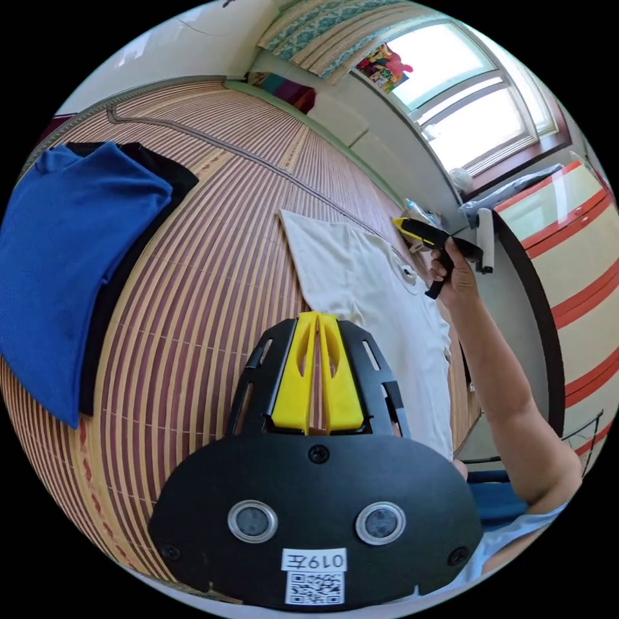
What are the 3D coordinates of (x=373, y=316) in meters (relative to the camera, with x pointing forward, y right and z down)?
(0.322, 0.114, 0.003)

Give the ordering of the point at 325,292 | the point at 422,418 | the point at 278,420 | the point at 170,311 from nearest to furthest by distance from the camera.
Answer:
the point at 278,420 → the point at 170,311 → the point at 325,292 → the point at 422,418

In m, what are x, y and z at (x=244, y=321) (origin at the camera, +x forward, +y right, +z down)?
(0.187, -0.072, 0.007)

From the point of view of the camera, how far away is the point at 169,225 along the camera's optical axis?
6.48 inches

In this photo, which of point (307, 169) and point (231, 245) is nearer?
point (231, 245)

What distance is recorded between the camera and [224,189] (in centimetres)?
23.1

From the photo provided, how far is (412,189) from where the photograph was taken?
1233 millimetres

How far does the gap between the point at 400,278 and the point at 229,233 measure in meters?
0.44

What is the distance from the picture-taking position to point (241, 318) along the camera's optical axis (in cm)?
18.6

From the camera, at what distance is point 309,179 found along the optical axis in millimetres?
403

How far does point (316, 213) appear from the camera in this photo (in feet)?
1.17

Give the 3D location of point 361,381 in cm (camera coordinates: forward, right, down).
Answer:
(7.5, 2.2, 2.9)

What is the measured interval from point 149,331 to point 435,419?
649 mm

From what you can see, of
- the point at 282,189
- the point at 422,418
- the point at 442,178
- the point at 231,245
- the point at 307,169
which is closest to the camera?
the point at 231,245

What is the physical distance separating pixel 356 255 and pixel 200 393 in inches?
13.72

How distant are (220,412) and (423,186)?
76.17 inches

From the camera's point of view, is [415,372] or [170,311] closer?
[170,311]

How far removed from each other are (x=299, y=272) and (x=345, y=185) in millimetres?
520

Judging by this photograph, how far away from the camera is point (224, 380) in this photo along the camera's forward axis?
15.4cm

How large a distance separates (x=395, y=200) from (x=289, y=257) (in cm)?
131.7

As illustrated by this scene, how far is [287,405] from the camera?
6.7 centimetres

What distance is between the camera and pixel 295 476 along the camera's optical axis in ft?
0.13

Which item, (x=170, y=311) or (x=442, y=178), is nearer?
(x=170, y=311)
